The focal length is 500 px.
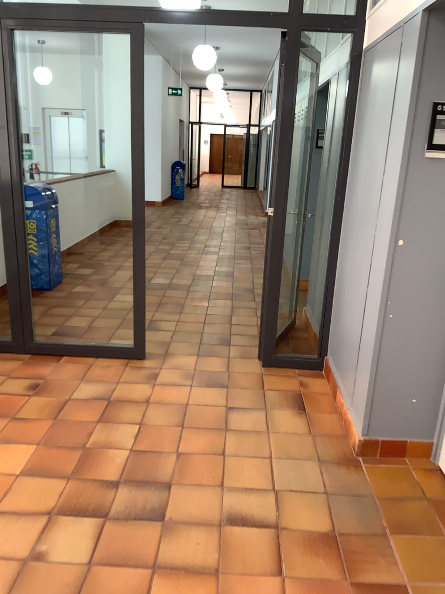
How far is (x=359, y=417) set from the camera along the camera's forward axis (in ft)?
8.83

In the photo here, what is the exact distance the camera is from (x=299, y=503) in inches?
90.4

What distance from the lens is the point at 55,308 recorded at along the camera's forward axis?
4.68 m

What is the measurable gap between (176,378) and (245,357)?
2.19 ft

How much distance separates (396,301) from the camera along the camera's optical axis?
2.45m

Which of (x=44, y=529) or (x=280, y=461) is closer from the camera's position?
(x=44, y=529)

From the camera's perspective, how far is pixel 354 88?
119 inches

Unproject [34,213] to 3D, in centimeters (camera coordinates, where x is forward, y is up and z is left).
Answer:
(476, 74, 179)

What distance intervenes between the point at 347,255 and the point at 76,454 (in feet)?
6.55

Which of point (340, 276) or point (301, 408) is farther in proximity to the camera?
point (340, 276)

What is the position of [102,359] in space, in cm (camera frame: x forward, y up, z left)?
(370, -51, 89)

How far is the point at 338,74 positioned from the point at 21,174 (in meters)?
2.27

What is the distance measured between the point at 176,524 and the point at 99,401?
117 centimetres

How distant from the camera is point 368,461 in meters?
2.62

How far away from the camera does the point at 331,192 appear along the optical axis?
3.50 m

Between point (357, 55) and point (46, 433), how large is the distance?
2.85 m

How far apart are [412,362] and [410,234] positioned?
667 millimetres

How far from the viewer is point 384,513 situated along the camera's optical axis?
2268 mm

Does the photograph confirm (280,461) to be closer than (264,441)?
Yes

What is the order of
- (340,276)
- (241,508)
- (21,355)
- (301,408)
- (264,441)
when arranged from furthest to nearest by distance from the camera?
1. (21,355)
2. (340,276)
3. (301,408)
4. (264,441)
5. (241,508)

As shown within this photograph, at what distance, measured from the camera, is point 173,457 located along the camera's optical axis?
102 inches

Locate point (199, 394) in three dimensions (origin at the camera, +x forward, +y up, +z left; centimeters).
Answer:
(326, -68, 15)

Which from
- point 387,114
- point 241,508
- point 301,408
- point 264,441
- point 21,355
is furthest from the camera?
point 21,355
